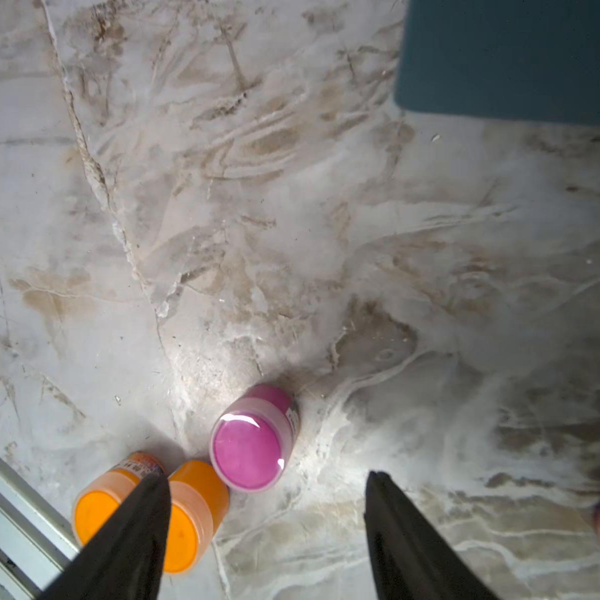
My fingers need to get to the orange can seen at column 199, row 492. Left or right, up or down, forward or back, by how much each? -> left by 3.2 centimeters, down by 5.7 centimeters and forward by 3.9 centimeters
